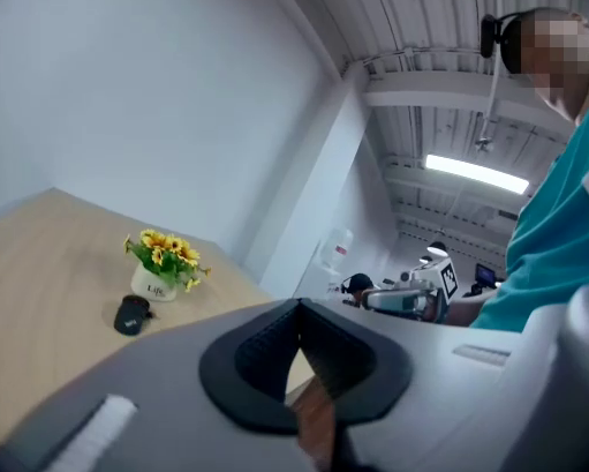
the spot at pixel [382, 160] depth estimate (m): 2.674
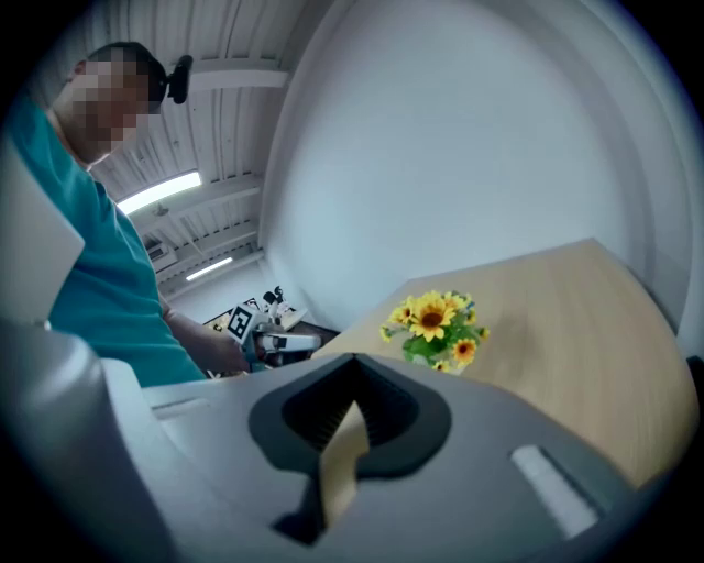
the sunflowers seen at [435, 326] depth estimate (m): 0.253
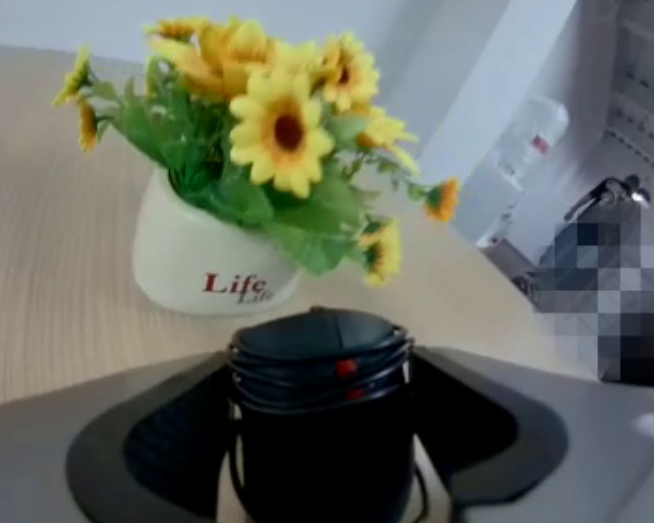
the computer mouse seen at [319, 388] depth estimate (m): 0.093
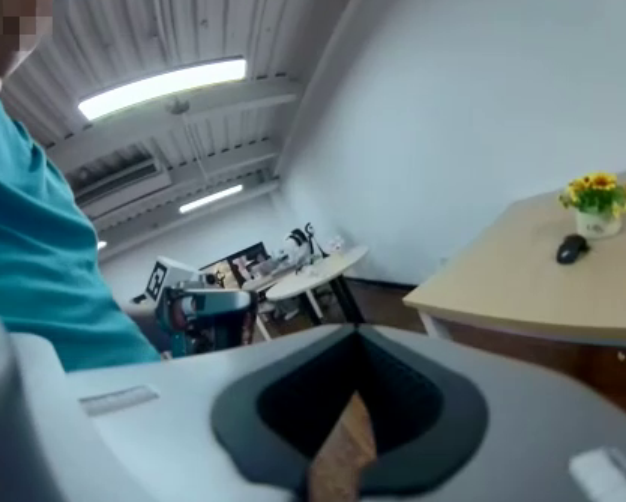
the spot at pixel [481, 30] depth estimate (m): 0.642
